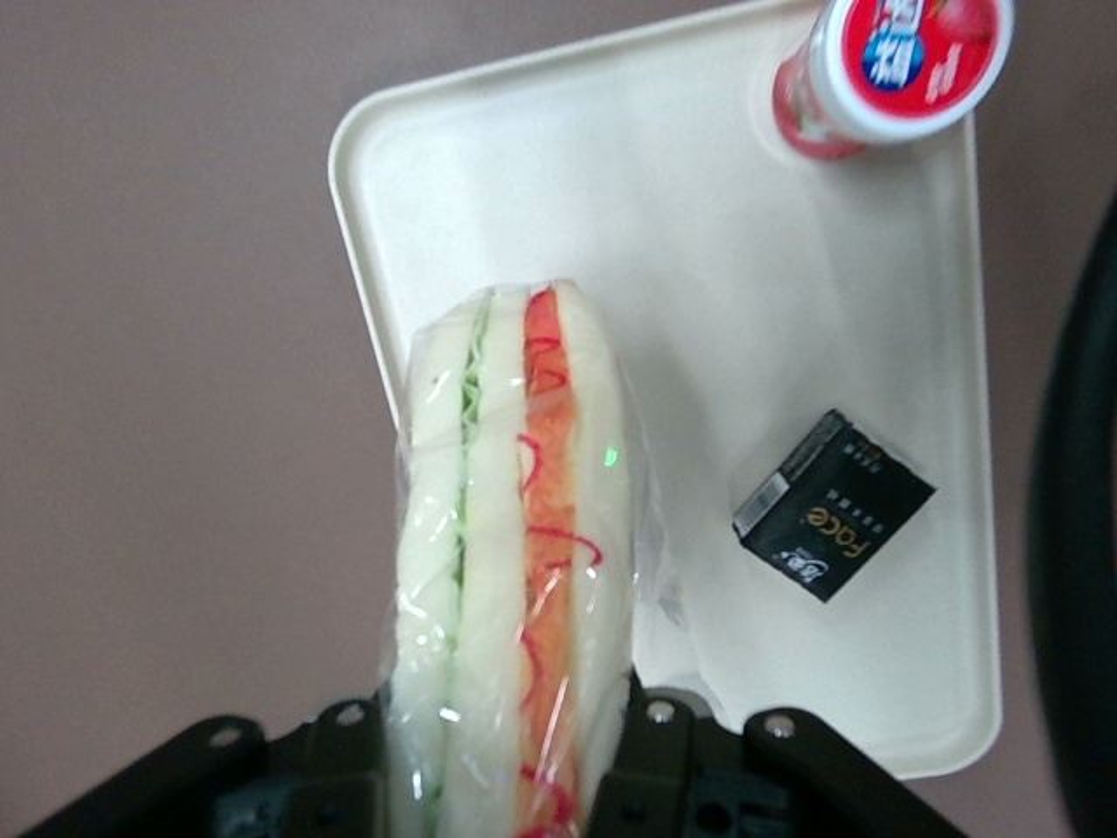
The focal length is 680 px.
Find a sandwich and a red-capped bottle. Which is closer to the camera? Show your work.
Sandwich: at (507, 559), depth ≈ 13.2 cm
Red-capped bottle: at (899, 61), depth ≈ 19.9 cm
Depths: 13.2 < 19.9
Closer: sandwich
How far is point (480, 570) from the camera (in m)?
0.132
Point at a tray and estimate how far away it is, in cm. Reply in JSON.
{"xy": [698, 262], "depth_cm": 30.0}
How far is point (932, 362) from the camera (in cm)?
30.5
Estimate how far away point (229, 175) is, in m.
0.303
